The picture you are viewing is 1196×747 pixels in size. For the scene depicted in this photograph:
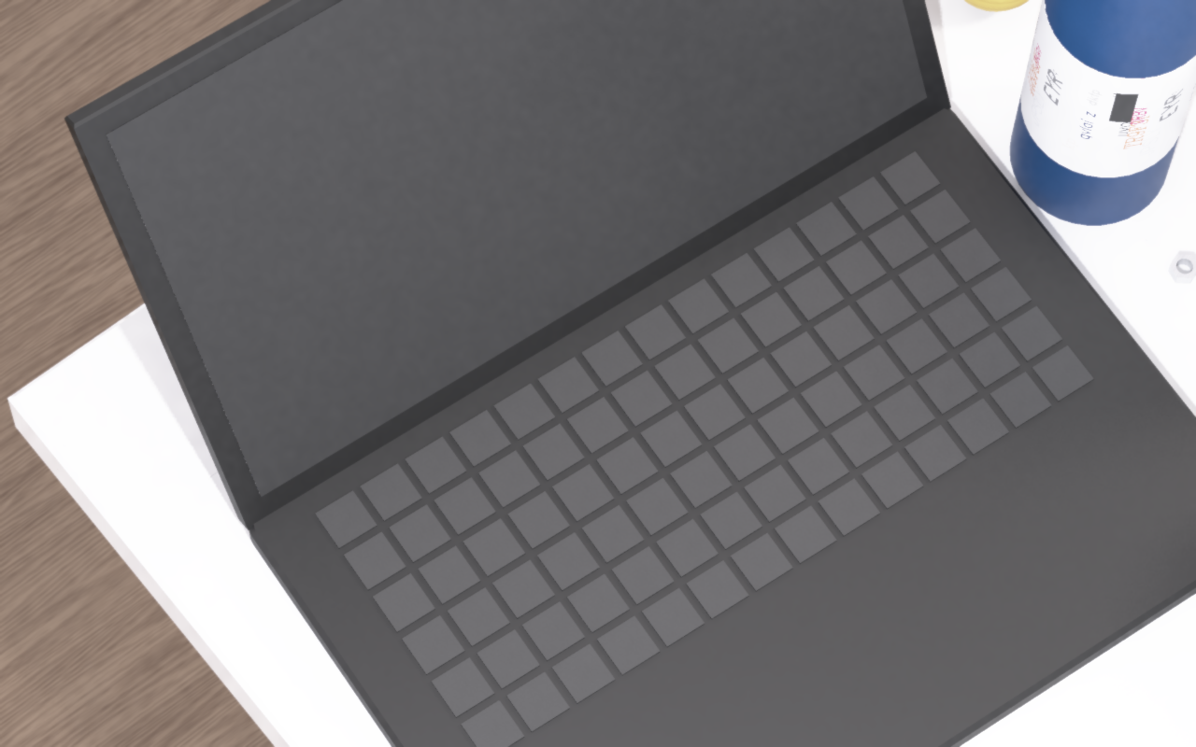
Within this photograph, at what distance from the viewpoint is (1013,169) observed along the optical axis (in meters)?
1.538

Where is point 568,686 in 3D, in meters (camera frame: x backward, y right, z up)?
(-1.440, -0.010, -0.110)

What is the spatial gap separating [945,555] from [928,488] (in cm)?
2.6

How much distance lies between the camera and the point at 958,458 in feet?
4.847

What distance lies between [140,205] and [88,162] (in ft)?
0.091

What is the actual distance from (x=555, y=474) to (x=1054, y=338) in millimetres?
189

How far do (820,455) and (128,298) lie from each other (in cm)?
86.2

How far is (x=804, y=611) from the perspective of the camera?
1.454 metres

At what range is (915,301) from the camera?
150.4cm

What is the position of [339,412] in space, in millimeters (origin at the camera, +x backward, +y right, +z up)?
(-1458, -91, -14)

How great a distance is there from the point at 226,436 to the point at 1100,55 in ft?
1.084

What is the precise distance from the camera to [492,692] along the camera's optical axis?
1.438 m

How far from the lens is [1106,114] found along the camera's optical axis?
1.452 meters

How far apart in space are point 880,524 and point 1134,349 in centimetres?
11.7

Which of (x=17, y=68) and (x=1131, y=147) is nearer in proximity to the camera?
(x=1131, y=147)

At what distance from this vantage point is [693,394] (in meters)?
1.487

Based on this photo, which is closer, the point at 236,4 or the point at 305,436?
the point at 305,436

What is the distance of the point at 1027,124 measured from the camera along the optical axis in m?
1.501

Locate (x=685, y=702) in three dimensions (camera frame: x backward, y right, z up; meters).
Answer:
(-1.439, 0.031, -0.115)

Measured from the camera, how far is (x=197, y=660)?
2.181 metres
